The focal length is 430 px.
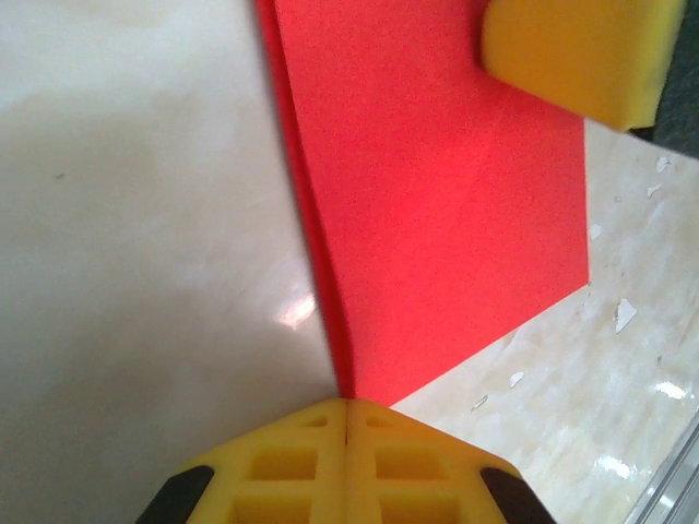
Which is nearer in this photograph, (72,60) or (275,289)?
(72,60)

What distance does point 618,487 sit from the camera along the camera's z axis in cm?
18.2

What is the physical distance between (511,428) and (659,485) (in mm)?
137

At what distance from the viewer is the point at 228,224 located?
7.5cm

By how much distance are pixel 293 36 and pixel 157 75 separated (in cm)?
2.4

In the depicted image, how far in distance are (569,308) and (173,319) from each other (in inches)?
4.79

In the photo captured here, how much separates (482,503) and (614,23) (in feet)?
0.256

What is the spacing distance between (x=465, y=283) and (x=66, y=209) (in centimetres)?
8.6

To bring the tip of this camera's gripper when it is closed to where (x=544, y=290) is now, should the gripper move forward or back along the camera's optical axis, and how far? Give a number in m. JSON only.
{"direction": "forward", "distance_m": 0.035}

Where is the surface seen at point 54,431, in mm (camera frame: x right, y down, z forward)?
(-44, 25, 65)

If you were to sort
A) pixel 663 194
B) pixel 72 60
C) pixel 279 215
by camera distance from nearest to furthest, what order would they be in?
1. pixel 72 60
2. pixel 279 215
3. pixel 663 194

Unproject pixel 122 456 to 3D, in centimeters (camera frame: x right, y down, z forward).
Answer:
(-3.7, 3.2, 7.1)

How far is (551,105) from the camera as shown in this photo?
11.6 cm

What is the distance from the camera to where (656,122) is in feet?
0.245

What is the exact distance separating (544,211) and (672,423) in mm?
158

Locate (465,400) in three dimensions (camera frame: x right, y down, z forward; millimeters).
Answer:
(34, 37, 117)

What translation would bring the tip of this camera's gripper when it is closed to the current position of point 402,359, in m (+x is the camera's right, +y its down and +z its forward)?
(0.013, -0.012, 0.007)

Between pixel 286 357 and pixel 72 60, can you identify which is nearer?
pixel 72 60

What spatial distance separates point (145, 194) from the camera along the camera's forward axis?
0.067 meters

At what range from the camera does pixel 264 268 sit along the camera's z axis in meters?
0.080

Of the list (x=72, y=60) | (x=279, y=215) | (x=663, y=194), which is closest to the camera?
(x=72, y=60)

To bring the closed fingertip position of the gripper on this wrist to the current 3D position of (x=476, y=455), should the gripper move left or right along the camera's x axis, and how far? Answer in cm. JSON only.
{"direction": "right", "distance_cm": 2.1}

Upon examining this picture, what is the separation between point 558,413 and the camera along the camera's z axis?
0.476 feet

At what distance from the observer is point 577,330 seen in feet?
0.469

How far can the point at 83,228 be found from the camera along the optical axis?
0.063 m

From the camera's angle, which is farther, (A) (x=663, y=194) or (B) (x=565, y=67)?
(A) (x=663, y=194)

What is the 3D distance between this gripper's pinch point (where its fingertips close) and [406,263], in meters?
0.037
